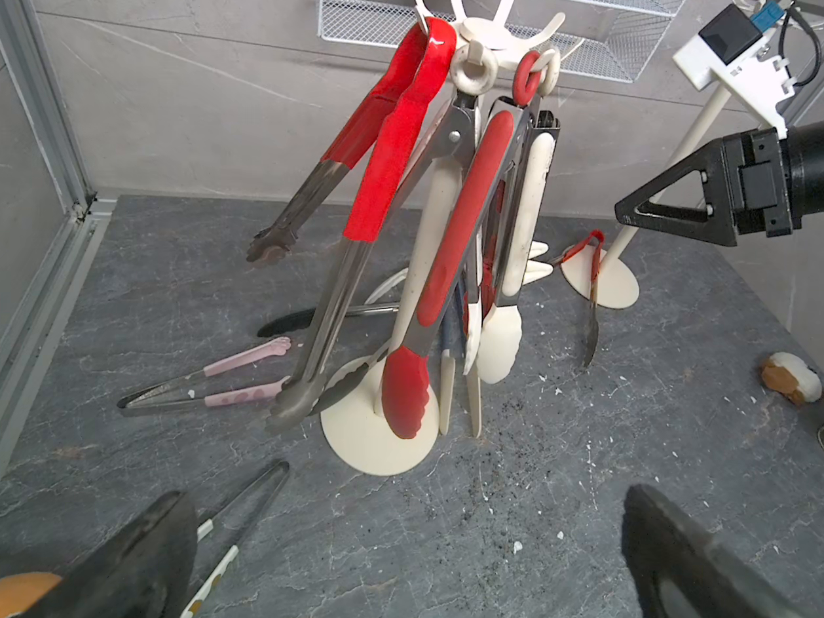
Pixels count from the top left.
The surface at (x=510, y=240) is 28.2 centimeters above the floor.
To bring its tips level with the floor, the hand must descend 37.0 centimeters.
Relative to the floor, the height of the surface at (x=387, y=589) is 0.0 centimeters.
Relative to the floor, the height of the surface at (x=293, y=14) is 26.1 centimeters.
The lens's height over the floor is 47.1 centimeters.
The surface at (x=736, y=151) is 36.0 centimeters above the floor.
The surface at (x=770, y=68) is 39.5 centimeters above the floor.
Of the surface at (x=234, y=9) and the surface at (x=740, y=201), the surface at (x=234, y=9) is lower.
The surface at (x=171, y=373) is 0.0 centimeters above the floor.
